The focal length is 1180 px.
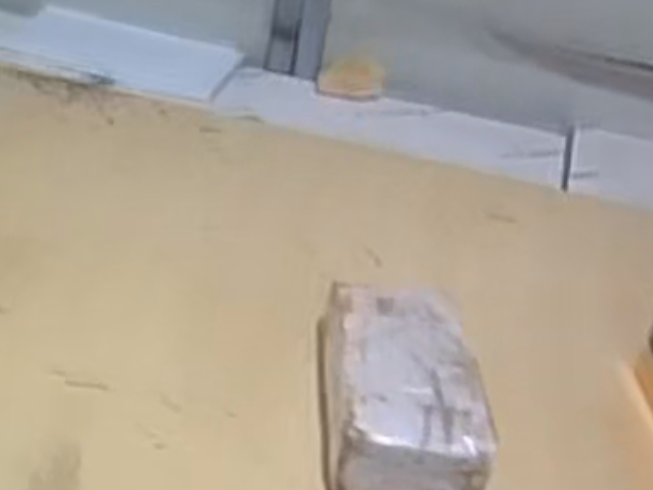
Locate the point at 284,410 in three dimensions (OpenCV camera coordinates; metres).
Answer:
(-0.034, 0.131, 0.942)

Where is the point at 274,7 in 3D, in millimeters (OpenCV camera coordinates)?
(-72, -318, 1593)

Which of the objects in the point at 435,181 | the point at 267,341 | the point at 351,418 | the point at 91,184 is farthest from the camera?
the point at 435,181

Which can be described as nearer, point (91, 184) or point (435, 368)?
point (435, 368)

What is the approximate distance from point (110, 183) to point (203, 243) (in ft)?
0.484

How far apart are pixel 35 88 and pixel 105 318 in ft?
1.579

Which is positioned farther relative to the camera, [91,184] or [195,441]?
[91,184]

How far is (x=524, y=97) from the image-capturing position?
1.621 m

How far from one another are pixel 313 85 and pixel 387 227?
0.413 m

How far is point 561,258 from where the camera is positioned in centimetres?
131.5

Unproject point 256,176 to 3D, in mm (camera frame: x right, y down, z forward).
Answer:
(-79, -77, 1323)

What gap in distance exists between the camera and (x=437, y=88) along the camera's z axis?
5.223ft

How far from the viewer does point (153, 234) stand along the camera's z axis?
1.175 metres

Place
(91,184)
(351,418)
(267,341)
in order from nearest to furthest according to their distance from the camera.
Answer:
(351,418), (267,341), (91,184)

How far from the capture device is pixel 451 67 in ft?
5.221

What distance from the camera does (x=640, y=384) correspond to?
108.4 centimetres

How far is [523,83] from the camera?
1618 mm

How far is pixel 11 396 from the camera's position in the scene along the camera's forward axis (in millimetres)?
901

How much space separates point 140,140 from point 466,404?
591 mm

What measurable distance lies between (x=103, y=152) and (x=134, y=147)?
0.040 metres

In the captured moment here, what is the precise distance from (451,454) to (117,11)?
1.060 m

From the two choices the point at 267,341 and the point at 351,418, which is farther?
the point at 267,341

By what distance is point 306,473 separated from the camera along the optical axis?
2.893 feet
